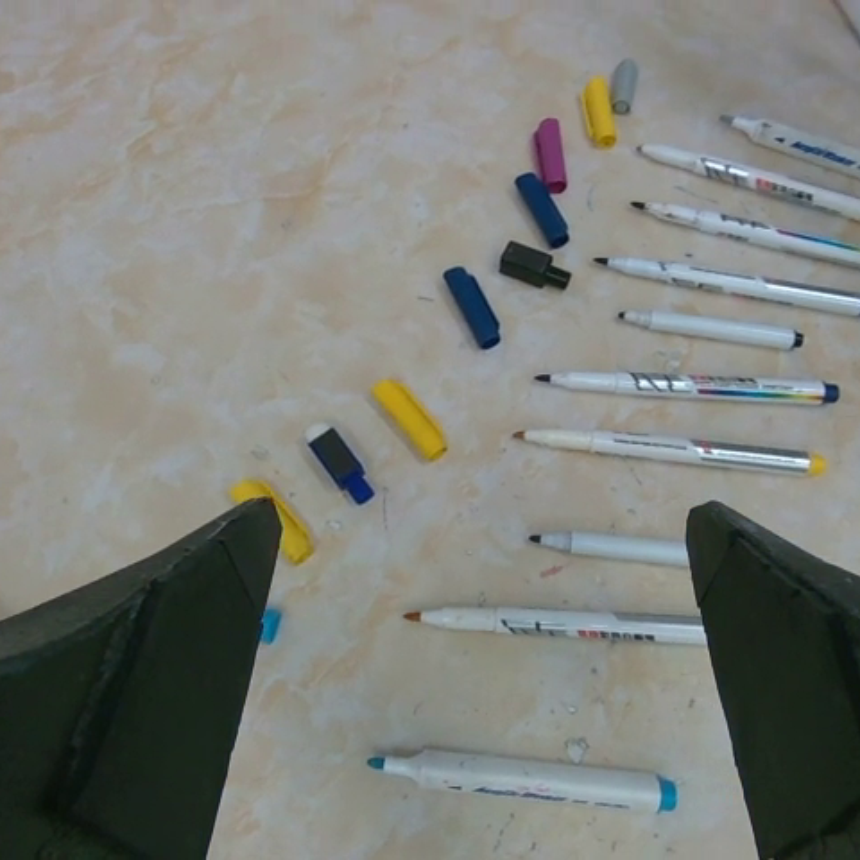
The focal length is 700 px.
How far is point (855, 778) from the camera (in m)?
0.082
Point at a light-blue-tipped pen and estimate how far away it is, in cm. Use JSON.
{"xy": [516, 782], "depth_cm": 24.8}
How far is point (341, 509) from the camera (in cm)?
29.5
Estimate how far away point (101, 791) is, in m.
0.082
